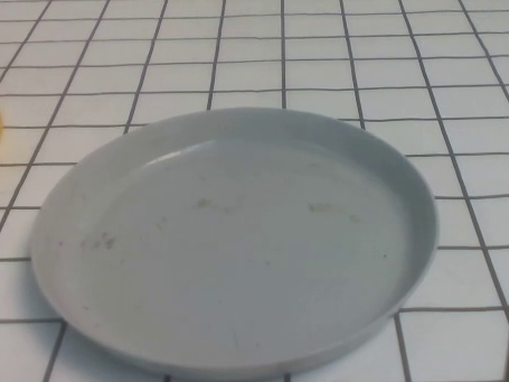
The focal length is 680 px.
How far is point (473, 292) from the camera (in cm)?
31.6
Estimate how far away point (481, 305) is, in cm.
31.0
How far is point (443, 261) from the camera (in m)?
0.332
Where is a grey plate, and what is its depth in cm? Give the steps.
Location: (229, 240)
Endpoints: (29, 244), (436, 244)
Size in the image = 436 - 29 = 407 px
Actual size ≈ 18.8 cm
Distance = focal length * actual size / size in the image = 680 * 18.8 / 407 = 31.4 cm
